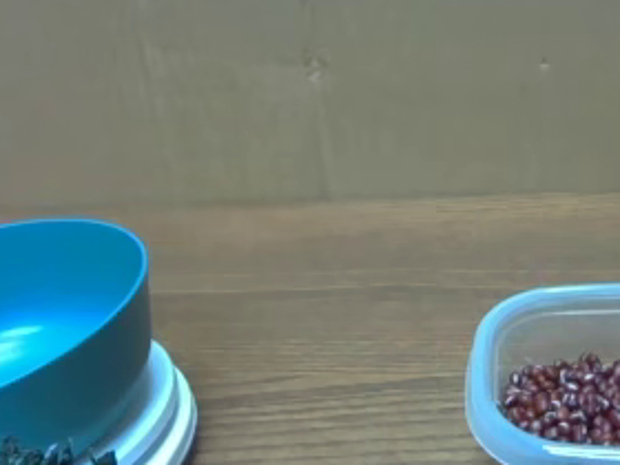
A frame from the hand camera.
Need depth of the spot at (45, 21) from the camera. Use cm. Number only.
65.6
Estimate the camera's range to the spot at (277, 151). Use cm. Number only.
65.3
Where along the depth axis is the spot at (198, 399), counting from the camera? Use cm. Number only.
42.1
What is the distance between the camera and the spot at (260, 211)? Use cm. Number only.
65.2
how far the spot at (260, 211) from the spot at (277, 151)
Use cm. Number only.
5.5
